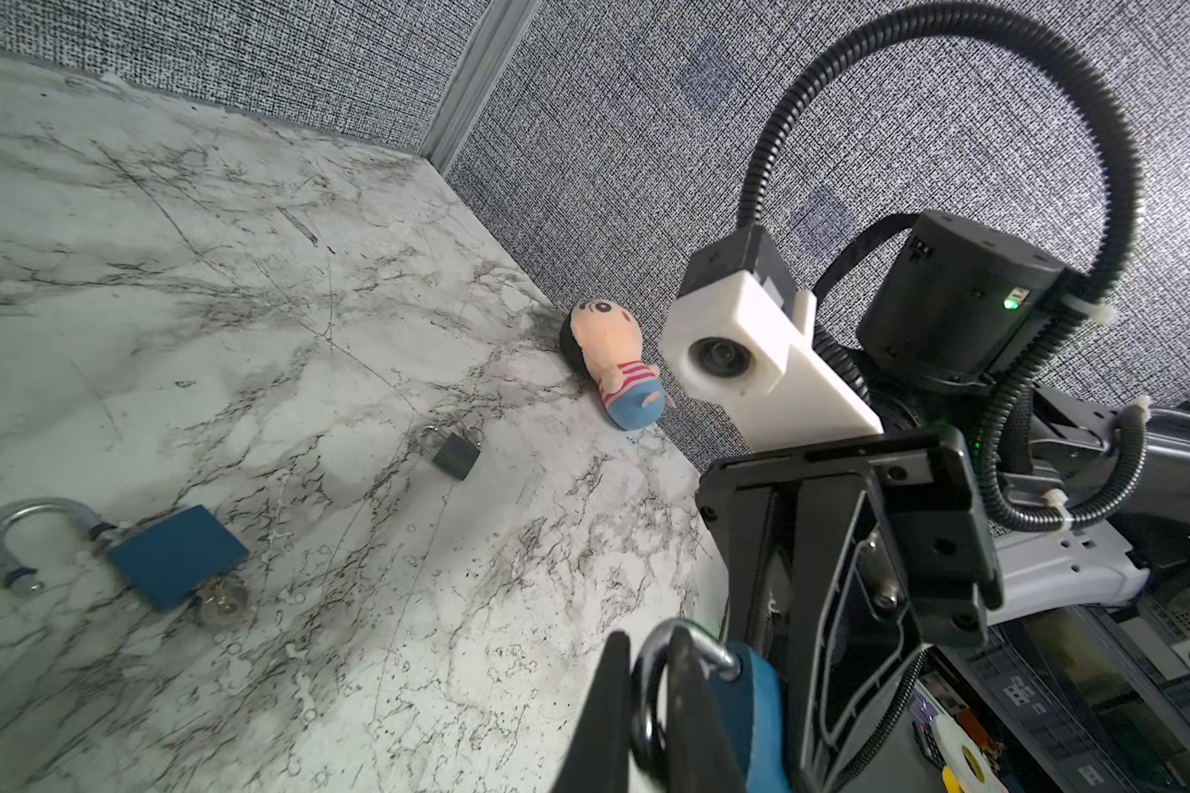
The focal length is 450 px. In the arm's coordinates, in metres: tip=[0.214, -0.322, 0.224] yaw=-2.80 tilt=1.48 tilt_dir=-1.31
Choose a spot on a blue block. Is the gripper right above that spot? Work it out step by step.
Blue block: pixel (167, 560)
Where the gripper would land: (640, 660)
Error right in the image ≈ -0.113 m
Error up in the image ≈ 0.091 m
Image right, in the arm's axes = (cos(yaw), sin(yaw)) = (cos(-2.80), sin(-2.80)) = (-0.942, -0.335)
Image up, in the arm's axes = (-sin(yaw), cos(yaw)) = (0.335, -0.942)
Move = error right × image right + error up × image up = -0.113 × (-0.942, -0.335) + 0.091 × (0.335, -0.942) = (0.137, -0.048) m
Goal = tip + move = (0.214, -0.322) + (0.137, -0.048) = (0.351, -0.370) m
Distance to move = √(0.137² + (-0.048)²) = 0.145 m
Lined up (within 0.02 m)? 0.145 ≥ 0.02, so no
